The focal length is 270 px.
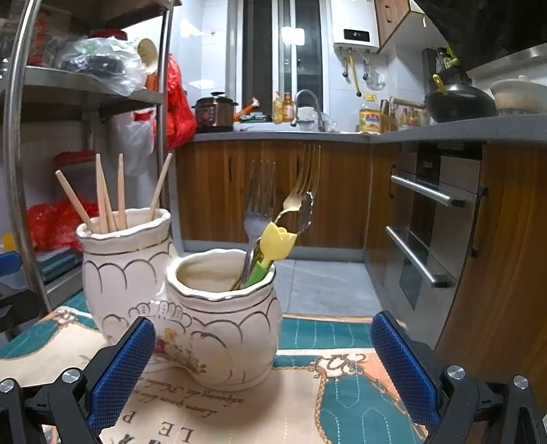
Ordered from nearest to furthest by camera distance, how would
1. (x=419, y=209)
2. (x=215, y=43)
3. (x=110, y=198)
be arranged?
(x=419, y=209) < (x=110, y=198) < (x=215, y=43)

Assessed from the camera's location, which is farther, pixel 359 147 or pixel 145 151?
pixel 359 147

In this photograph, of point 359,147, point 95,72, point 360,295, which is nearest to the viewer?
point 95,72

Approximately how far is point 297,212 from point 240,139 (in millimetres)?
1426

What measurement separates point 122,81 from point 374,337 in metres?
0.71

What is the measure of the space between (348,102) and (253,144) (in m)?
0.92

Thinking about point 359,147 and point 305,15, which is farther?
point 305,15

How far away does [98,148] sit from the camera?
0.90 metres

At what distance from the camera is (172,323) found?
0.561 feet

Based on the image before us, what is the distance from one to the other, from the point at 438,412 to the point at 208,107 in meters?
1.81

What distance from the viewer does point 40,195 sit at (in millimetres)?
623

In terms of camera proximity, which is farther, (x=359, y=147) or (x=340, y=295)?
(x=359, y=147)

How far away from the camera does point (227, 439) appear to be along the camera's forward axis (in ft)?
0.46

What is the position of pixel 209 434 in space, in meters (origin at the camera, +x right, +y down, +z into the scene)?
(-0.045, 0.150, 0.143)

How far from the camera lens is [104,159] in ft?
3.11

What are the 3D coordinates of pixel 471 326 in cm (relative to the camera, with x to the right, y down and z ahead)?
(42.1, 21.0, 42.2)

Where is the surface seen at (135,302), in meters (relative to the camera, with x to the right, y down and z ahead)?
(-0.100, 0.057, 0.170)

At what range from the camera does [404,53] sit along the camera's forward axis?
1493mm

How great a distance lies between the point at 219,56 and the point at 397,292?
1992 millimetres

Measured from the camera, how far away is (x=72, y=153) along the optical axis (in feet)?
2.25

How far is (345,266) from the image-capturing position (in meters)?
1.60

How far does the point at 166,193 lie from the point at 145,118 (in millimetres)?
335

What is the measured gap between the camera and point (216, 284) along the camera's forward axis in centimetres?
22.6
